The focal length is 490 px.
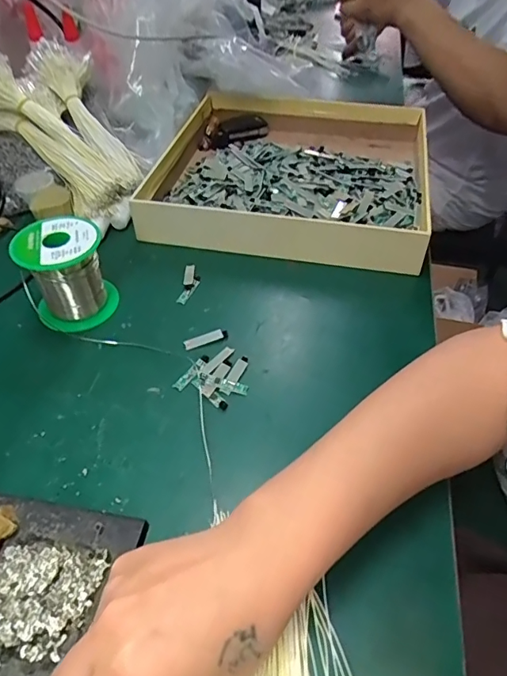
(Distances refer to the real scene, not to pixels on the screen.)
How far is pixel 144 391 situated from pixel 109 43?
16.28 inches

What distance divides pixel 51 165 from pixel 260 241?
0.229 metres

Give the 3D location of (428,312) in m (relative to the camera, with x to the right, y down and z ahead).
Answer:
(0.150, -0.022, 0.419)

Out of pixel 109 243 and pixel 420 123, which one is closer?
pixel 109 243

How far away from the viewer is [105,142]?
504mm

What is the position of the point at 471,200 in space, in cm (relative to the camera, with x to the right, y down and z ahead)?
(41.5, -26.1, 92.4)

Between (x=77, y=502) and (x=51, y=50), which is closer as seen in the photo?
(x=77, y=502)

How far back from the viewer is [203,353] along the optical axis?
1.261 feet

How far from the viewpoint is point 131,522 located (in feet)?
0.939

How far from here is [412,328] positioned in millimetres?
405

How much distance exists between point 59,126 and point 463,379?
1.449 feet

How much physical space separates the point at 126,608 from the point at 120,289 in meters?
0.292

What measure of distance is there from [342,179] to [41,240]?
307mm

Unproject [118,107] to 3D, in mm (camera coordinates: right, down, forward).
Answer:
(-155, -264, 556)

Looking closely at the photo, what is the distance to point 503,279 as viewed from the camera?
1124 millimetres

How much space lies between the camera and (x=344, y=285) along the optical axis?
445mm

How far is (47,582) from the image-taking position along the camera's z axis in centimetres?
26.0

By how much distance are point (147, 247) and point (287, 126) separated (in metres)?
0.259

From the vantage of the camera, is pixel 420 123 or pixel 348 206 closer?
pixel 348 206

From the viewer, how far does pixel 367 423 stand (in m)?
0.271

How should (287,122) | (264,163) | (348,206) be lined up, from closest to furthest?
(348,206) → (264,163) → (287,122)

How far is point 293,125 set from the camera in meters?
0.599

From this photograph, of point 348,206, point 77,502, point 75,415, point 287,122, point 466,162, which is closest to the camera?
point 77,502
